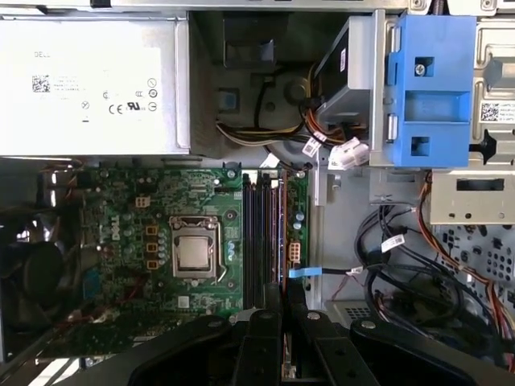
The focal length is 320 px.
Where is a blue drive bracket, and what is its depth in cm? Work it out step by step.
Location: (427, 88)
Endpoints: (393, 89), (471, 93)
Apparent size = √((471 − 393)² + (93 − 89)²) = 78 px
Physical size ≈ 4.2 cm
Distance from the camera = focal length × physical size / apparent size = 320 × 4.2 / 78 = 17.2 cm
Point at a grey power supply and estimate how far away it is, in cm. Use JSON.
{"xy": [88, 81], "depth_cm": 18.3}
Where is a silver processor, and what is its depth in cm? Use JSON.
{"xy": [193, 252], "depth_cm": 33.4}
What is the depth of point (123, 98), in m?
0.18
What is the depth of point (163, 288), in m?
0.34
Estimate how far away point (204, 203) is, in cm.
33.4
